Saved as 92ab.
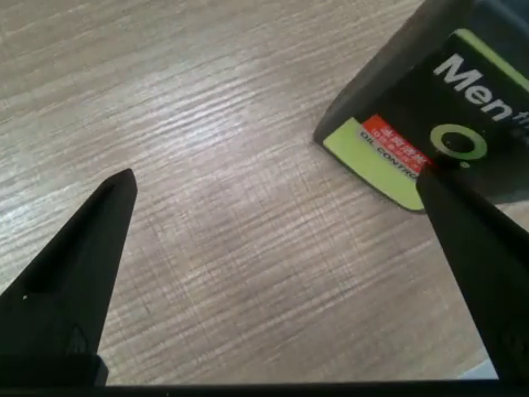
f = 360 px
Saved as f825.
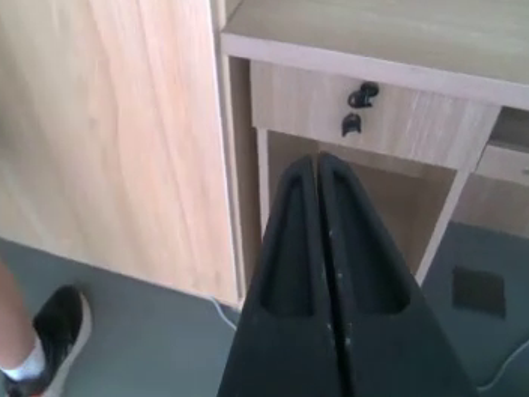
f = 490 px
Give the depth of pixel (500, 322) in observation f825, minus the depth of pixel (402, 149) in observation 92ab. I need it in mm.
986 millimetres
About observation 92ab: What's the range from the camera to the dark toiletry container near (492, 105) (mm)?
92 millimetres
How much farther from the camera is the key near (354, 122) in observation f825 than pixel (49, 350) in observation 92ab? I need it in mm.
535 millimetres
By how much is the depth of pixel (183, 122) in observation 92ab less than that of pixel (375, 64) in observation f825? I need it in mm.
387 millimetres
